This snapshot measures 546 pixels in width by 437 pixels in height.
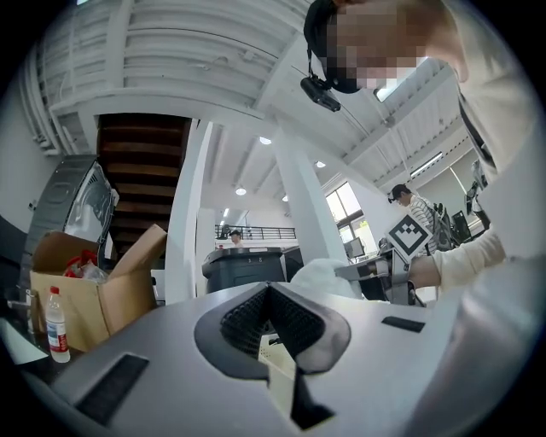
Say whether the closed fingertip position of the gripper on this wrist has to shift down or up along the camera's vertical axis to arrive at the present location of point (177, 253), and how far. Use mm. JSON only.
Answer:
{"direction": "down", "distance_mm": 127}

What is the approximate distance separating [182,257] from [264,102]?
1.595 metres

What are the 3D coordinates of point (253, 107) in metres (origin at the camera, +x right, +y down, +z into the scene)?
(-0.199, -1.291, 1.223)

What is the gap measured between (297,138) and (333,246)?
126.1 cm

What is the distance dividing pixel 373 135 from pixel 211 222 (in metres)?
3.130

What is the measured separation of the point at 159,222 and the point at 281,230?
18.660 ft

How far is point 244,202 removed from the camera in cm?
687.8

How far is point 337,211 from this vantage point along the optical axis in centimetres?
593.6

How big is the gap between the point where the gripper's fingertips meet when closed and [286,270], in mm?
1215

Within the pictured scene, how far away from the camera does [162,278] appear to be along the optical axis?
2.785 feet

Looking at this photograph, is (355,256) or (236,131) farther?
(236,131)

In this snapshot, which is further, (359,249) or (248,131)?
(359,249)

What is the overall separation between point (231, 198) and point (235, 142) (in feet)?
9.566

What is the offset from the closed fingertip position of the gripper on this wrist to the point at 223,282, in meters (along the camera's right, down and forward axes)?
(-0.291, 0.334, 0.581)

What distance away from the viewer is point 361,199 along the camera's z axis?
485.1cm

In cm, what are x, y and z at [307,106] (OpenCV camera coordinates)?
(48.4, -147.6, 135.5)

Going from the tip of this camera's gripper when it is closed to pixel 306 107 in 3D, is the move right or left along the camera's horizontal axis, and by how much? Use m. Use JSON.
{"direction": "right", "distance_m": 0.469}

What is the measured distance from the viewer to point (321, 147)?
1.817 m

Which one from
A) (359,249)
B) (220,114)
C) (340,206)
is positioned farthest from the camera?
(340,206)

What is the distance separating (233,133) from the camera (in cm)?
435.5

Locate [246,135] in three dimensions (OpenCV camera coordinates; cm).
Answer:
(-92.4, -319.1, 444.6)

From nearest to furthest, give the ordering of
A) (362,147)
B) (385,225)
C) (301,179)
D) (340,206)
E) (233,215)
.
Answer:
(301,179)
(362,147)
(385,225)
(340,206)
(233,215)

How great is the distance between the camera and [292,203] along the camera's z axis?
1.088m

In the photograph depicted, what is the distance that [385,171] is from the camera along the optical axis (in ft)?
9.143

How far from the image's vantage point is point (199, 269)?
1.526 m

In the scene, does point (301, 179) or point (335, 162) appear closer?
point (301, 179)

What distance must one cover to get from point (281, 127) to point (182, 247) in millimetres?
1518
